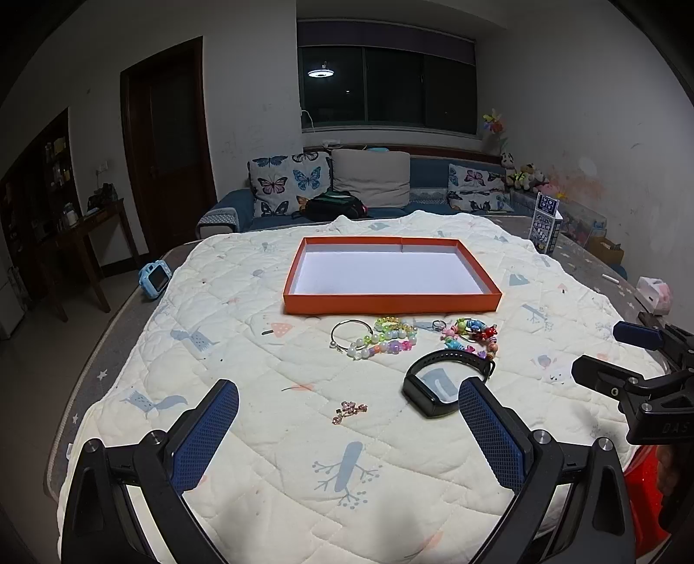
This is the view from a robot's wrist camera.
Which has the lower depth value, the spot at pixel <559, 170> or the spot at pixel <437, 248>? spot at pixel <437, 248>
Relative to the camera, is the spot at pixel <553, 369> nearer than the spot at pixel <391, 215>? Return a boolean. True
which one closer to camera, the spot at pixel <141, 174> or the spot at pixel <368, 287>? spot at pixel <368, 287>
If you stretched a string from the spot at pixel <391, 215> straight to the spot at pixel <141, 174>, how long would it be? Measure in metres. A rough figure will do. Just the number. 2.2
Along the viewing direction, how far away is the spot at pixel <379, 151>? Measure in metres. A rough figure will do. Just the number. 1.9
